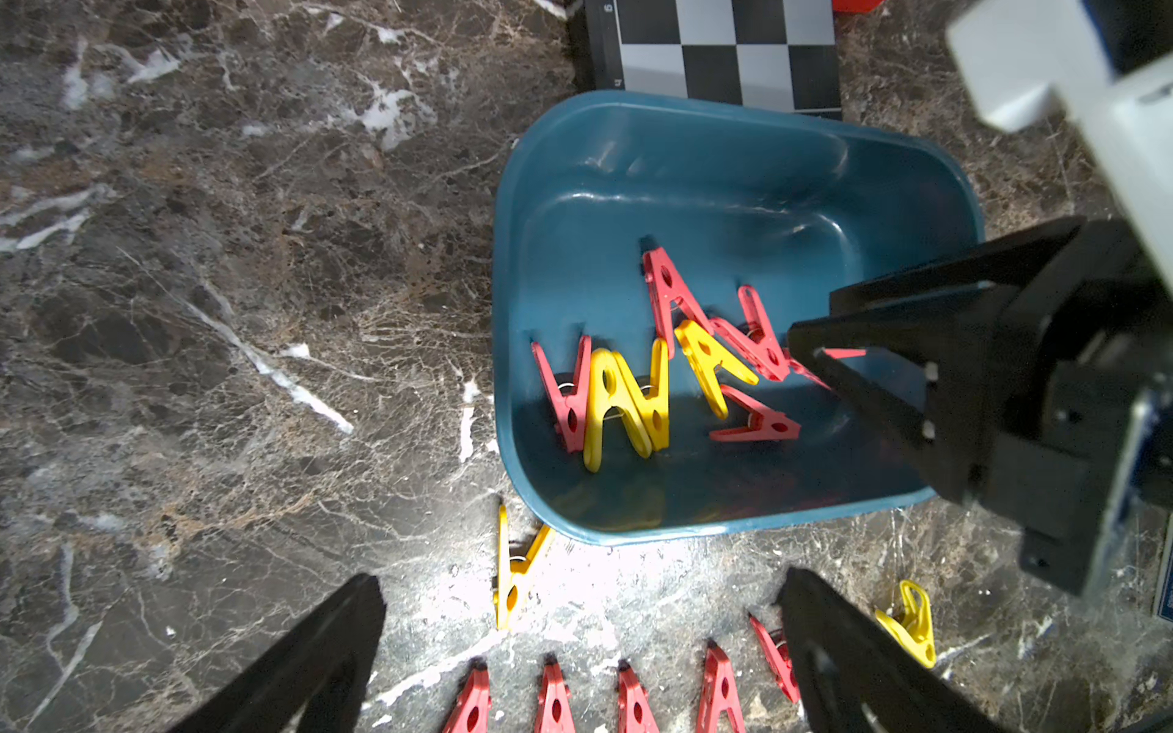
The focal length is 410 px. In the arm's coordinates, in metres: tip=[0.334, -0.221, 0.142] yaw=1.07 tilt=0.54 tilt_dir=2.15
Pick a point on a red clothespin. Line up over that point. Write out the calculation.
Red clothespin: pixel (568, 405)
Spot straight below the gripper: (533, 503)
Gap right in the picture ≈ 0.027 m
Gap up in the picture ≈ 0.028 m
Picture right, in the arm's axes = (cos(yaw), sin(yaw)) = (cos(1.07), sin(1.07)) = (0.480, 0.877)
Picture up, in the arm's axes = (-sin(yaw), cos(yaw)) = (-0.877, 0.480)
Move = gap right * picture right + gap up * picture up = 0.027 * (0.480, 0.877) + 0.028 * (-0.877, 0.480) = (-0.012, 0.037) m
Goal = tip + move = (0.334, -0.221) + (-0.012, 0.037) = (0.322, -0.184) m
Length of the move = sqrt((-0.012)^2 + 0.037^2) = 0.039 m
Already lined up (within 0.02 m)? 0.039 >= 0.02, so no
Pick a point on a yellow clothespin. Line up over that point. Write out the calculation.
Yellow clothespin: pixel (910, 630)
Spot straight below the gripper: (533, 503)
Gap right in the picture ≈ 0.269 m
Gap up in the picture ≈ -0.124 m
Picture right, in the arm's axes = (cos(yaw), sin(yaw)) = (cos(1.07), sin(1.07)) = (0.480, 0.877)
Picture up, in the arm's axes = (-sin(yaw), cos(yaw)) = (-0.877, 0.480)
Move = gap right * picture right + gap up * picture up = 0.269 * (0.480, 0.877) + (-0.124) * (-0.877, 0.480) = (0.238, 0.176) m
Goal = tip + move = (0.334, -0.221) + (0.238, 0.176) = (0.572, -0.045) m
Length of the move = sqrt(0.238^2 + 0.176^2) = 0.296 m
Already lined up (within 0.02 m)? 0.296 >= 0.02, so no
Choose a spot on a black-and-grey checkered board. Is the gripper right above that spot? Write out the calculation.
Black-and-grey checkered board: pixel (739, 52)
Spot straight below the gripper: (533, 503)
Gap right in the picture ≈ 0.114 m
Gap up in the picture ≈ 0.197 m
Picture right, in the arm's axes = (cos(yaw), sin(yaw)) = (cos(1.07), sin(1.07)) = (0.480, 0.877)
Picture up, in the arm's axes = (-sin(yaw), cos(yaw)) = (-0.877, 0.480)
Move = gap right * picture right + gap up * picture up = 0.114 * (0.480, 0.877) + 0.197 * (-0.877, 0.480) = (-0.118, 0.195) m
Goal = tip + move = (0.334, -0.221) + (-0.118, 0.195) = (0.216, -0.026) m
Length of the move = sqrt((-0.118)^2 + 0.195^2) = 0.228 m
Lined up (within 0.02 m)? 0.228 >= 0.02, so no
